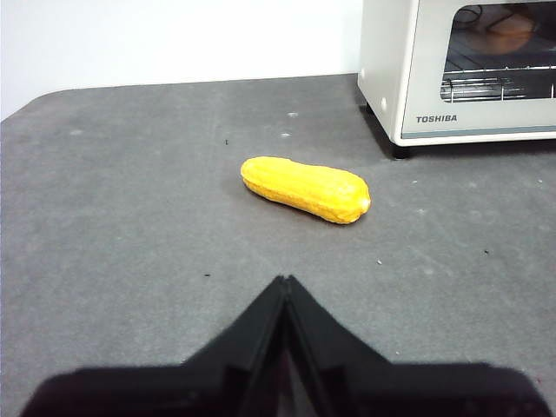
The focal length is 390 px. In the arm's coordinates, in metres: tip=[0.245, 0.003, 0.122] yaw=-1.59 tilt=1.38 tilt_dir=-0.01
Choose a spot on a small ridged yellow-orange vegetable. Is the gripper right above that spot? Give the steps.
Small ridged yellow-orange vegetable: at (334, 195)
Spot straight below the gripper: below the picture
Error right in the picture ≈ 0.038 m
Error up in the picture ≈ 0.196 m
Picture right, in the arm's axes = (cos(yaw), sin(yaw)) = (cos(-1.59), sin(-1.59)) = (-0.019, -1.000)
Picture up, in the arm's axes = (-sin(yaw), cos(yaw)) = (1.000, -0.019)
Move = error right * picture right + error up * picture up = 0.038 * (-0.019, -1.000) + 0.196 * (1.000, -0.019) = (0.195, -0.042) m
New position = tip + move = (0.245, 0.003) + (0.195, -0.042) = (0.440, -0.039) m
Distance to move = sqrt(0.195^2 + (-0.042)^2) = 0.199 m
Lined up (within 0.02 m)? 0.199 >= 0.02, so no
